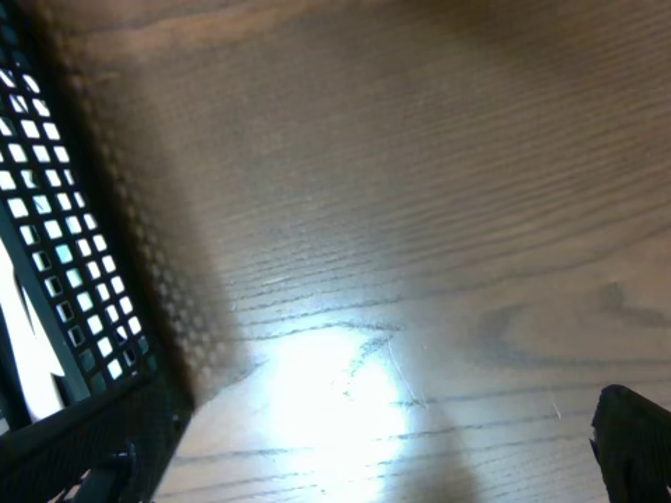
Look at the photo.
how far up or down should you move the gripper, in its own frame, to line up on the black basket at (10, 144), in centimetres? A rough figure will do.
up by 3 centimetres
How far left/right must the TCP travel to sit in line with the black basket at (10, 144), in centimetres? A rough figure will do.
left by 16 centimetres
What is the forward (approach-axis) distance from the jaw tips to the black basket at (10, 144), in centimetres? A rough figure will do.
13 centimetres
